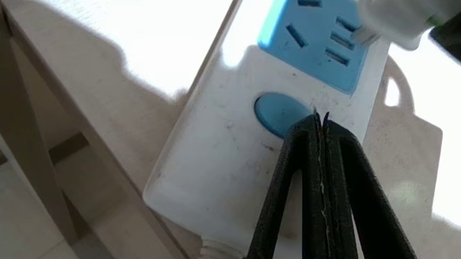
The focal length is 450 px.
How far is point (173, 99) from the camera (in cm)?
16.1
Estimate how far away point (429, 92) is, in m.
0.216
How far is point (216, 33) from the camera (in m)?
0.175
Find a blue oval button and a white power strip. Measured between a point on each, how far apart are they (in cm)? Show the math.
Blue oval button: pixel (279, 109), depth ≈ 13.9 cm
White power strip: pixel (210, 175), depth ≈ 13.0 cm
Offset in the image plane ≈ 2.8 cm
Depth offset = 13.9 - 13.0 = 0.9 cm
Total distance = √(offset in the image plane² + depth offset²) = √(2.8² + 0.9²) = 2.9 cm
